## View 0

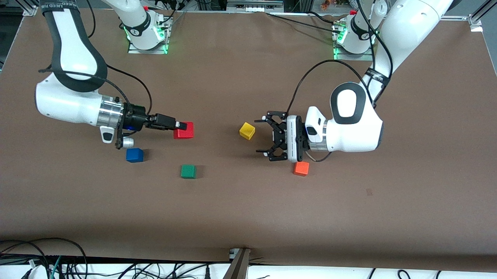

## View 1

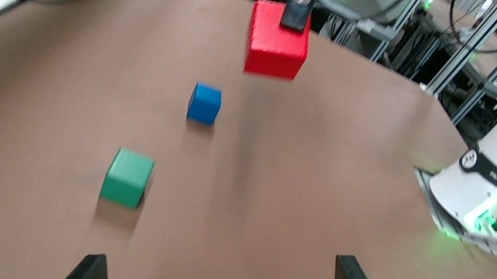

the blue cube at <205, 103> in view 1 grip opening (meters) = 0.057
